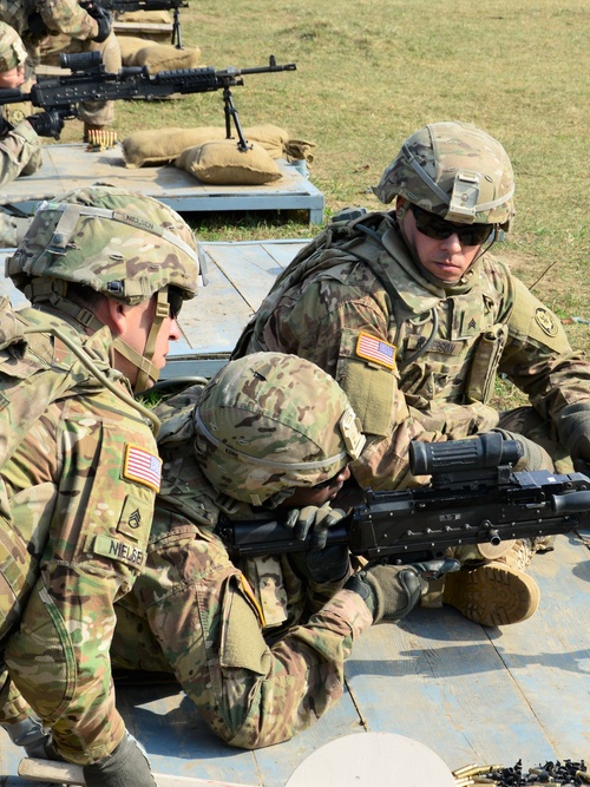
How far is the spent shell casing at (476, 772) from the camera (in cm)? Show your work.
Edge pixels: (452, 775), (500, 766)
Actual size ≈ 14.4 cm
Size in the image = √((500 - 452)² + (775 - 766)²) = 49 px
Focal length ≈ 1260 px
Depth = focal length × actual size / size in the image = 1260 × 14.4 / 49 = 370.3 cm
